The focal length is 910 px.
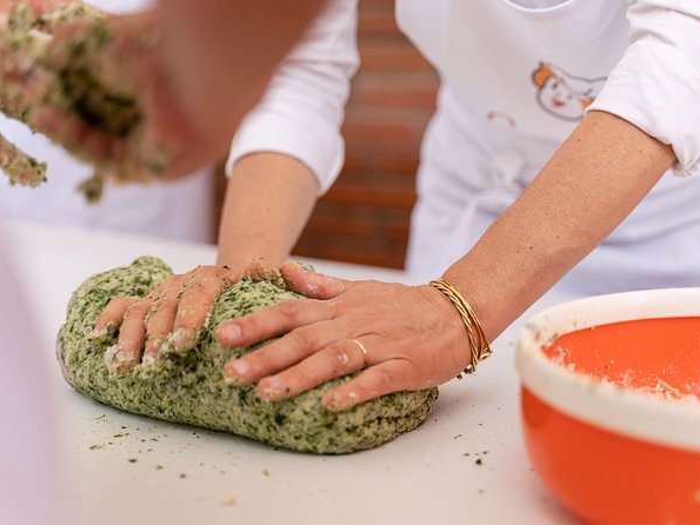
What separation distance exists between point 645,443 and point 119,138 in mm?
445

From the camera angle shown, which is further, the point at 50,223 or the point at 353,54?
the point at 50,223

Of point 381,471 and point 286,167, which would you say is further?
point 286,167

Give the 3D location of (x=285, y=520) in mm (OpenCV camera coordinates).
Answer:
(-56, 223, 788)

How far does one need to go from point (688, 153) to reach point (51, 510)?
0.77m

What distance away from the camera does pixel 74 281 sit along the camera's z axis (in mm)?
1521

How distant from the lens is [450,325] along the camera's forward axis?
0.97m

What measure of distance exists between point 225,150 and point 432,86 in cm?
242

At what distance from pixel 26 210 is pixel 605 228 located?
186cm

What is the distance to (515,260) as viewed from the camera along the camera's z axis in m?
0.99

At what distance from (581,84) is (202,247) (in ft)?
2.69

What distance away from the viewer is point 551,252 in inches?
38.9

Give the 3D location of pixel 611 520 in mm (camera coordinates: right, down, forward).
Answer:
(210, 207, 729)

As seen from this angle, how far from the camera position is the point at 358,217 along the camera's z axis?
3213 mm

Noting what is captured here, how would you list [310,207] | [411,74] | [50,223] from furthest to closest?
[411,74] > [50,223] > [310,207]

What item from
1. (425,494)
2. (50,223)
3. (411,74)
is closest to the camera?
(425,494)

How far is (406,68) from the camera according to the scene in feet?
9.92

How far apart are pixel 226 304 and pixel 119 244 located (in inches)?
34.7

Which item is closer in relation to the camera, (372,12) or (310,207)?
(310,207)

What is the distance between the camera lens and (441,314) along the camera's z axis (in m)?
0.97

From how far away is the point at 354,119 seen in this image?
10.3ft

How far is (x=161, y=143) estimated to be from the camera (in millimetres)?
617

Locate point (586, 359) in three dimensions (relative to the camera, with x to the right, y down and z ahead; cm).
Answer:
(24, 10, 93)
